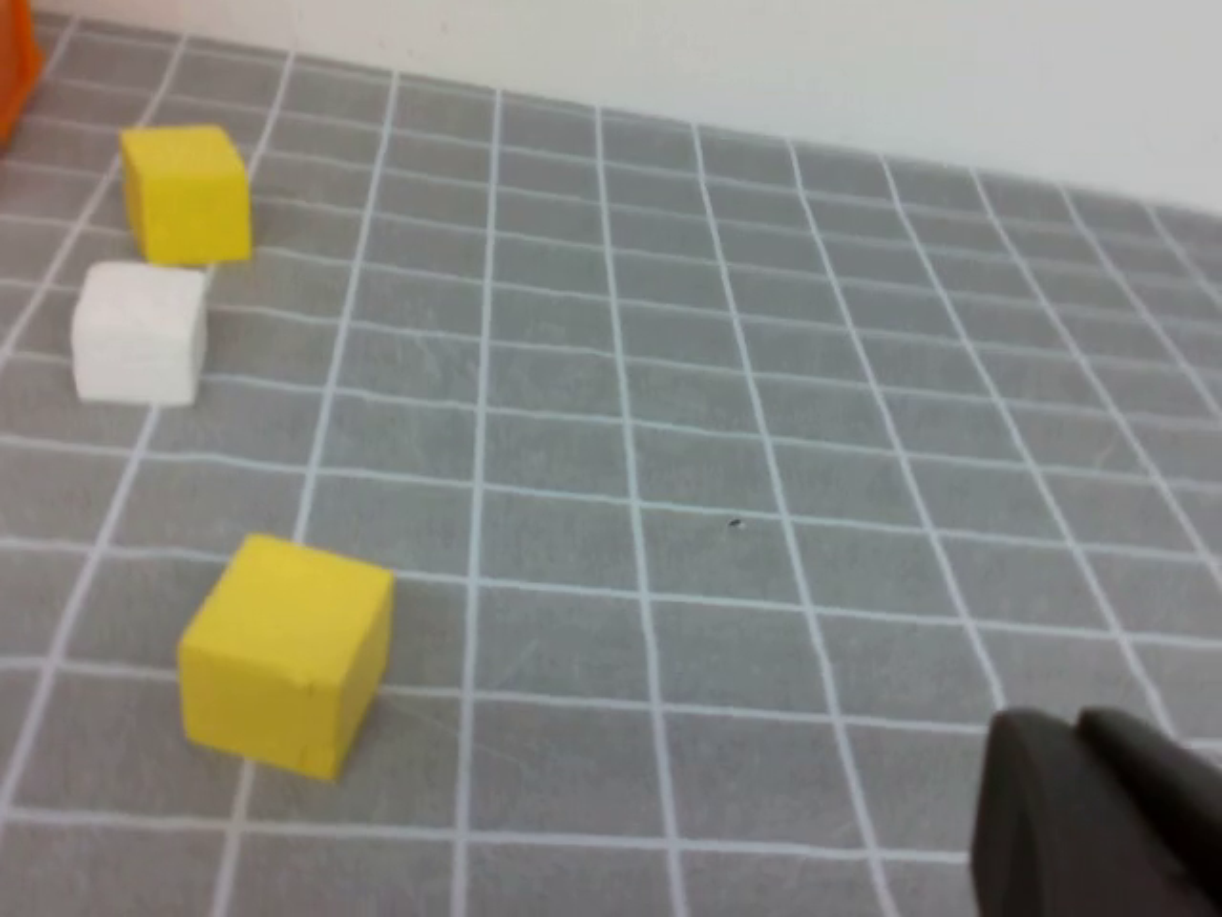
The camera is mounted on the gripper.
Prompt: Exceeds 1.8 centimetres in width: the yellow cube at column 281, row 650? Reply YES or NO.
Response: YES

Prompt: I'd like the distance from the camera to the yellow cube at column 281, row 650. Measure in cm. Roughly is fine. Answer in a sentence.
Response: I'd say 24 centimetres.

